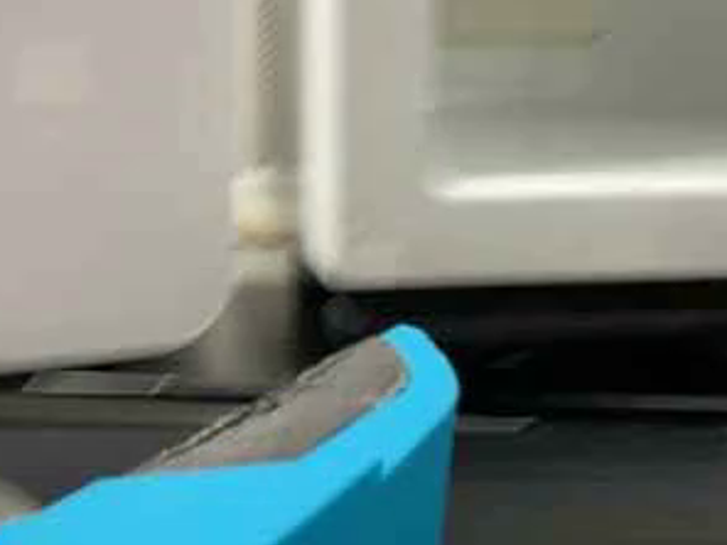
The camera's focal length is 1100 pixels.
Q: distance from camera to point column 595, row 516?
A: ~31.2 centimeters
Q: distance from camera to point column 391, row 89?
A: ~36.6 centimeters
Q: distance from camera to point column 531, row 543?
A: ~29.6 centimeters
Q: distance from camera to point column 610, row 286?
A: ~39.7 centimeters
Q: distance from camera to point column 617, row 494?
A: ~32.5 centimeters
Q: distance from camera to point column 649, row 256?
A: ~39.0 centimeters
